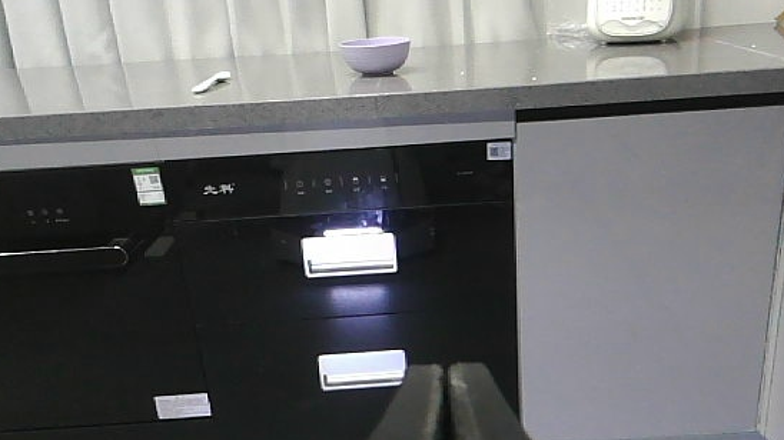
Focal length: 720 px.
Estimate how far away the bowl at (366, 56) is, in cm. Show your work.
Physical span ≈ 11.0 cm
Endpoints: (345, 59), (406, 53)
Apparent span = sqrt((406 - 345)^2 + (59 - 53)^2) = 61 px
Distance = focal length * physical span / apparent span = 720 * 11.0 / 61 = 129.8 cm
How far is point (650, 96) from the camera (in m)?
1.152
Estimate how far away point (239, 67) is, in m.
1.536
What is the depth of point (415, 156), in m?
1.199
